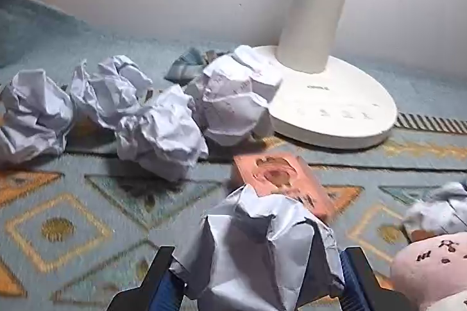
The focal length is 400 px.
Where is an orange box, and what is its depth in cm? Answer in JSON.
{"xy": [281, 174], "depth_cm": 23.1}
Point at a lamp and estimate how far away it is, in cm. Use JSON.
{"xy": [327, 101], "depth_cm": 32.3}
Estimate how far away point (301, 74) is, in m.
0.353
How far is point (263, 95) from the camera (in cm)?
26.2
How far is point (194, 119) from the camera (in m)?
0.251
